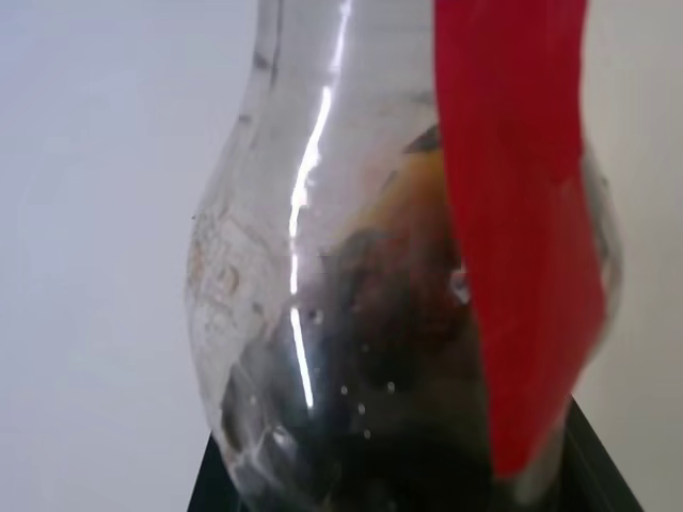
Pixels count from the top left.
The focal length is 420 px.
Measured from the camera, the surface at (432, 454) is 62mm away.
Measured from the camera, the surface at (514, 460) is 71mm away.
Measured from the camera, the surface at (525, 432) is 87mm away.
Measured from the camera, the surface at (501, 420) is 93mm away.
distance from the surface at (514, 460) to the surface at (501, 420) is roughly 24mm
